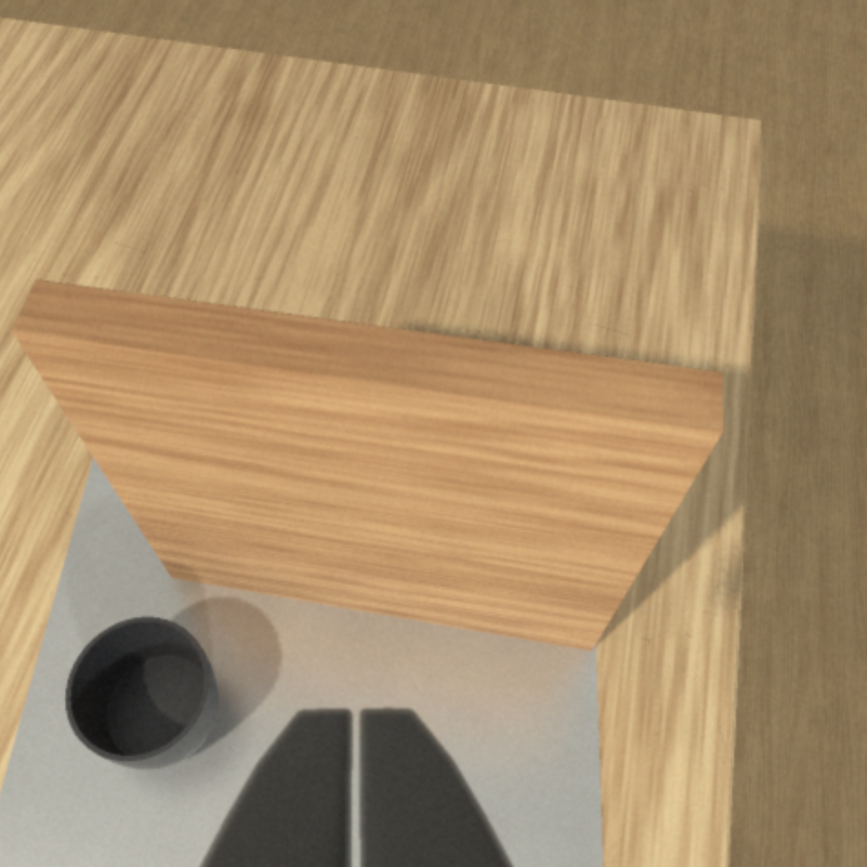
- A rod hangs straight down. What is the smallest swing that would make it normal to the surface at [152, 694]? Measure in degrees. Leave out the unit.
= 0
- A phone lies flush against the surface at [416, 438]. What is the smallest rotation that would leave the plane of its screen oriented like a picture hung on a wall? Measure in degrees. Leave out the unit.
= 0
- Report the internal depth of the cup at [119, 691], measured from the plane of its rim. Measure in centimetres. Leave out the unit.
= 4
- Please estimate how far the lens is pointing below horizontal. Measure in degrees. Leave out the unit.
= 60
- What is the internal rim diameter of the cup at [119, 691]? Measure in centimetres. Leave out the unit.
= 6
